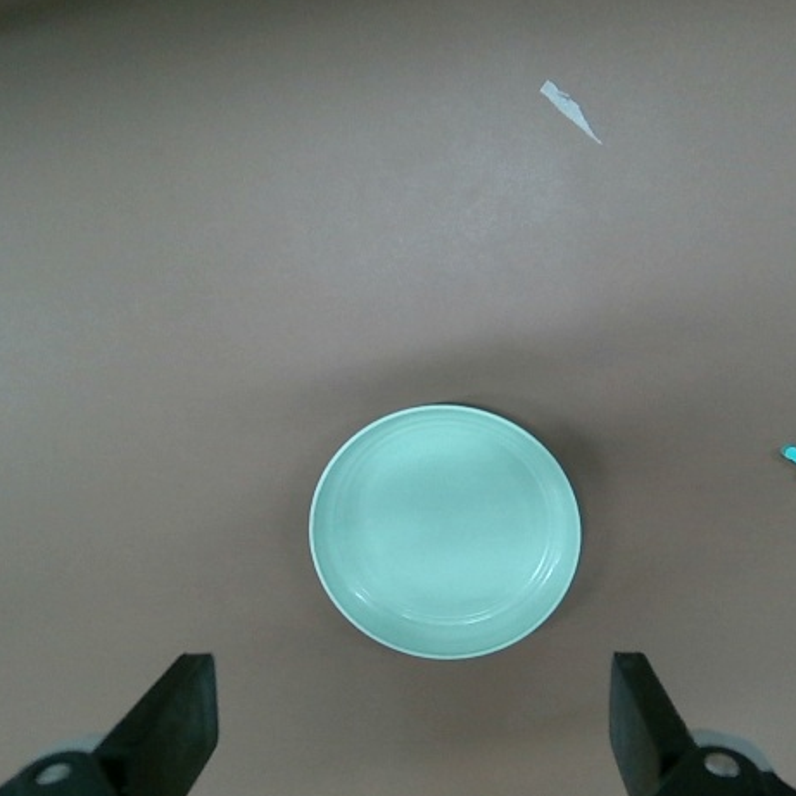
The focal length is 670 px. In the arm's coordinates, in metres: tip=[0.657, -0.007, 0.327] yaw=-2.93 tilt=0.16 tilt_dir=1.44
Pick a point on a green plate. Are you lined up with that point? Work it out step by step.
Green plate: at (446, 530)
Spot straight below the gripper: (468, 391)
Gap right in the picture ≈ -0.018 m
Gap up in the picture ≈ -0.103 m
Picture right, in the arm's axes = (cos(yaw), sin(yaw)) = (cos(-2.93), sin(-2.93)) = (-0.978, -0.210)
Picture up, in the arm's axes = (-sin(yaw), cos(yaw)) = (0.210, -0.978)
Move = gap right × picture right + gap up × picture up = -0.018 × (-0.978, -0.210) + (-0.103) × (0.210, -0.978) = (-0.004, 0.105) m
Target = tip + move = (0.657, -0.007) + (-0.004, 0.105) = (0.653, 0.098) m
Distance to move = √((-0.004)² + 0.105²) = 0.105 m
Lined up (within 0.02 m)? 0.105 ≥ 0.02, so no
